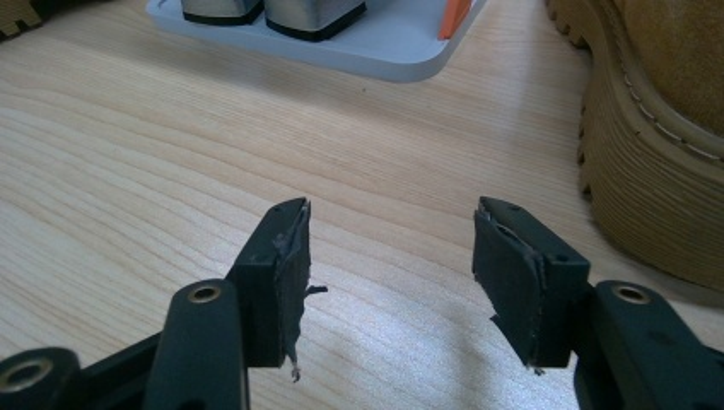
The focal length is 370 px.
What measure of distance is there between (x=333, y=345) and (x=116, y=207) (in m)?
0.13

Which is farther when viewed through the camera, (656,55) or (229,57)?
(229,57)

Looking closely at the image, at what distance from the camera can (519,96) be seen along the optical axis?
195 millimetres

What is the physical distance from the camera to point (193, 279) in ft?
0.49

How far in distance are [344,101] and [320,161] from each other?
0.05 meters

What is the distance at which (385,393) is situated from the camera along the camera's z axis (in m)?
0.12

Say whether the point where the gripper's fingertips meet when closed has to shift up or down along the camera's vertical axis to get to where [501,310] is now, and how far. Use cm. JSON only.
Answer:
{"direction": "down", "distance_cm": 1.8}

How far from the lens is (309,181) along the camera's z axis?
175 mm

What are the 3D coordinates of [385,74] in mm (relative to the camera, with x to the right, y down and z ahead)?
(14, -74, 212)

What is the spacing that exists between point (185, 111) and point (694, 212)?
0.774ft

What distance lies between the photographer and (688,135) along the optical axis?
0.349ft

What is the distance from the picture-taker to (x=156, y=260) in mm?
156

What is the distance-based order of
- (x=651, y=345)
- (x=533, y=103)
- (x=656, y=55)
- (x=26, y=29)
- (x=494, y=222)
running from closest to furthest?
1. (x=651, y=345)
2. (x=494, y=222)
3. (x=656, y=55)
4. (x=533, y=103)
5. (x=26, y=29)

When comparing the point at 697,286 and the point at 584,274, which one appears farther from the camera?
the point at 697,286

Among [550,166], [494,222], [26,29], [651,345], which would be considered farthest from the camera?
[26,29]

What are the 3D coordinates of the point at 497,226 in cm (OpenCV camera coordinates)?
(3.1, 0.5, 8.5)

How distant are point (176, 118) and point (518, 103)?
0.19m

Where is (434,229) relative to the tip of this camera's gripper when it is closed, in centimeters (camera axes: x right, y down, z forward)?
(2.1, 0.4, 3.9)

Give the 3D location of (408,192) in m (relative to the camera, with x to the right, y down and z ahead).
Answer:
(0.021, -0.005, 0.165)

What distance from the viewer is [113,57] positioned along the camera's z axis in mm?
266

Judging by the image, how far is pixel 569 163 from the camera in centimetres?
16.5

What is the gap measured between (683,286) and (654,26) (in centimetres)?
8.7

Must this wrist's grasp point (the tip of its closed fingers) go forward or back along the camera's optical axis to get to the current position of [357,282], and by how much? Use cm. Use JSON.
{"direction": "forward", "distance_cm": 2.9}

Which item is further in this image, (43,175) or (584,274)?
(43,175)

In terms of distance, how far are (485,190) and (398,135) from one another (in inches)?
2.05

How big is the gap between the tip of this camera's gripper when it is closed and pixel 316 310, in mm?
47

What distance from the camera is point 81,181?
191 mm
